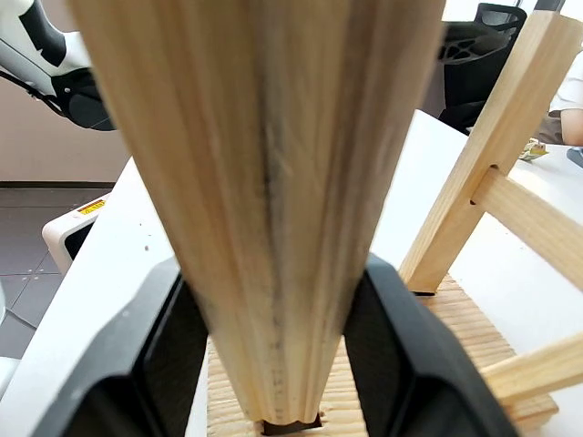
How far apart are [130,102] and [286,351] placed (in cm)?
7.4

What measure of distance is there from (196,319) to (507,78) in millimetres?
228

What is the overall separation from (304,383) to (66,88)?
370 millimetres

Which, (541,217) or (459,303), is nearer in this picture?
(541,217)

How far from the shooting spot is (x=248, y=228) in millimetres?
56

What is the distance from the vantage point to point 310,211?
54 mm

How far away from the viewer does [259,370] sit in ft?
0.306

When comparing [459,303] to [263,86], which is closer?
[263,86]

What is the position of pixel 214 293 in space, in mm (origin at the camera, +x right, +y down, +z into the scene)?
(-18, 15, 69)

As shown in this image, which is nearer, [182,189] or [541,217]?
[182,189]

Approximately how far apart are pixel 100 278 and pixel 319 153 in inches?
11.17

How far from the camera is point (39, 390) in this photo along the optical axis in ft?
0.601

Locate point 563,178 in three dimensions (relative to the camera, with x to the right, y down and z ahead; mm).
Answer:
(585, -118, 576)

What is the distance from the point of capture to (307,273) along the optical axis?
0.063 metres

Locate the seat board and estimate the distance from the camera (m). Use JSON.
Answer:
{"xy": [455, 319], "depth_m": 0.237}

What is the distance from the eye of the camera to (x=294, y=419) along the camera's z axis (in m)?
0.129

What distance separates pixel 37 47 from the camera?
26.2 cm

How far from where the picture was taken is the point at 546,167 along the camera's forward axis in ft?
2.009
